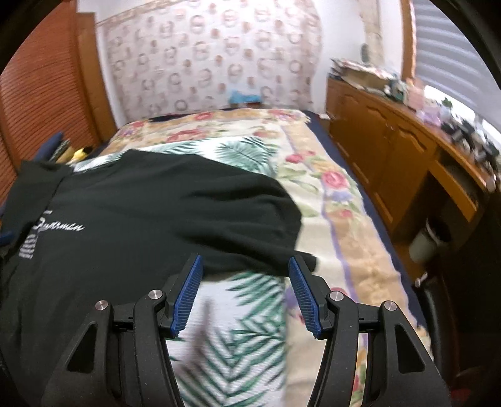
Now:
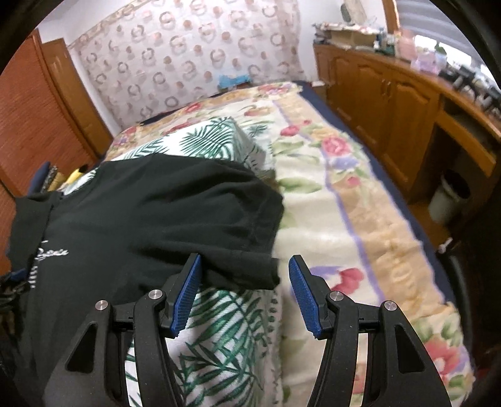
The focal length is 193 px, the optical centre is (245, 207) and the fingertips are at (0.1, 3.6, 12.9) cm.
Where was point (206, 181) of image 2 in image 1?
[250, 190]
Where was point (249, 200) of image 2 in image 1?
[282, 212]
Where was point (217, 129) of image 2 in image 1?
[250, 147]
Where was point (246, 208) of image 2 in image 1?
[281, 219]
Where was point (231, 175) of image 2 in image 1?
[271, 190]
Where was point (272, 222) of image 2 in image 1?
[296, 231]
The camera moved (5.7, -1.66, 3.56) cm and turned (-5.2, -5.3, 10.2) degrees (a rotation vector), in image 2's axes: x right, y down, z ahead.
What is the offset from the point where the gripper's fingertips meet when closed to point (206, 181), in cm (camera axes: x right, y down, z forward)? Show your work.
Same point in image 1: (250, 190)
Lens distortion: small
Corrected for the turn = (250, 190) rotated by (5.2, 5.3, -10.2) degrees = (263, 170)
Shift in x = 263 - 206 = 57 px
Pixels from centre = 263 - 245 = 18 px
Depth = (focal length * move right - pixels from centre * move ahead) / shift = (193 * 5.7 - 18 * 3.56) / 57 = (1100.1 - 64.08) / 57 = 1036.02 / 57 = 18.2 cm
Right of the camera = (x - centre x) * depth / focal length = (206 - 245) * 18.2 / 193 = -3.7 cm
Down from the camera = (y - centre y) * depth / focal length = (181 - 207) * 18.2 / 193 = -2.5 cm
From the fingertips = (right, down, depth) - fingertips = (-3.7, -2.5, 18.2) - (0.1, 3.6, 12.9) = (-3.8, -6.1, 5.3) cm
Between the fingers? no
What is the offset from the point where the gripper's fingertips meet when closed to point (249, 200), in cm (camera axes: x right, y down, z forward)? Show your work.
Same point in image 1: (282, 212)
Lens distortion: small
Corrected for the turn = (282, 212) rotated by (5.2, 5.3, -10.2) degrees = (300, 186)
Shift in x = 300 - 249 = 51 px
Pixels from centre = 300 - 245 = 55 px
Depth = (focal length * move right - pixels from centre * move ahead) / shift = (193 * 5.7 - 55 * 3.56) / 51 = (1100.1 - 195.8) / 51 = 904.3 / 51 = 17.7 cm
Right of the camera = (x - centre x) * depth / focal length = (249 - 245) * 17.7 / 193 = 0.4 cm
Down from the camera = (y - centre y) * depth / focal length = (200 - 207) * 17.7 / 193 = -0.6 cm
From the fingertips = (right, down, depth) - fingertips = (0.4, -0.6, 17.7) - (0.1, 3.6, 12.9) = (0.3, -4.2, 4.8) cm
Between the fingers? no
